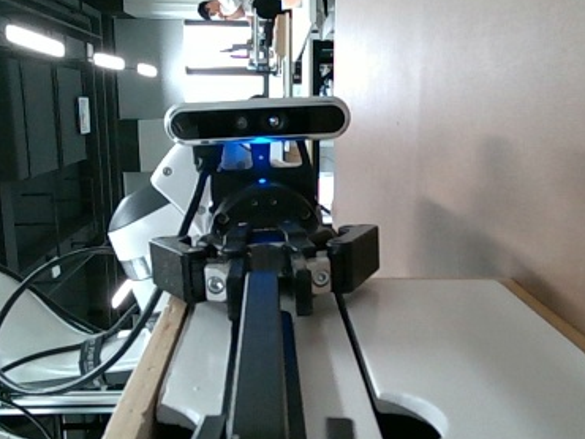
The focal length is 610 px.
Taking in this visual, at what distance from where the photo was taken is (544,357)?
10.05 inches

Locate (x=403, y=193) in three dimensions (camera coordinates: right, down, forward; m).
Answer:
(0.126, -0.029, 0.686)

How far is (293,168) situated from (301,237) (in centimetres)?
5.1

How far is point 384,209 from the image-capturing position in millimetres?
803

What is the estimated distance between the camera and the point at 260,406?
6.07 inches

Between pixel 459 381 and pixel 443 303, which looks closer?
pixel 459 381

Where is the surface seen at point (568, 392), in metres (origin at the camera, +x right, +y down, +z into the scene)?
(0.105, 0.066, 0.226)

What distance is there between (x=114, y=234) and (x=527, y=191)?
1.025 ft

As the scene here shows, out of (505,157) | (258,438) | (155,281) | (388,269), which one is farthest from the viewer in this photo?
(388,269)

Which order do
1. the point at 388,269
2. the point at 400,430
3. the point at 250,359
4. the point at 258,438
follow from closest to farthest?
1. the point at 258,438
2. the point at 250,359
3. the point at 400,430
4. the point at 388,269

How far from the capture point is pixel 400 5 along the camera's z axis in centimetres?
69.7

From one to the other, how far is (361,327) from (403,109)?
1.450ft

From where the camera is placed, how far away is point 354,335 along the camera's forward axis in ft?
0.92

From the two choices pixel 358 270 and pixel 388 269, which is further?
pixel 388 269

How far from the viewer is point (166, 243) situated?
33.2 centimetres

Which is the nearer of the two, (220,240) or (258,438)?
(258,438)

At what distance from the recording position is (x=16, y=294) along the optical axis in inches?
18.90

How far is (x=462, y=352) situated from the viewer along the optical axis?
260 millimetres

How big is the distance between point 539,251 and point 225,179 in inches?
7.25

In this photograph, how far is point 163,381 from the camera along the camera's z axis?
0.24m

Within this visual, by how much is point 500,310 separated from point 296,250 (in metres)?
0.11

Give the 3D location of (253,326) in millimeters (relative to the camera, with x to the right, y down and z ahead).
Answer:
(-13, 35, 203)
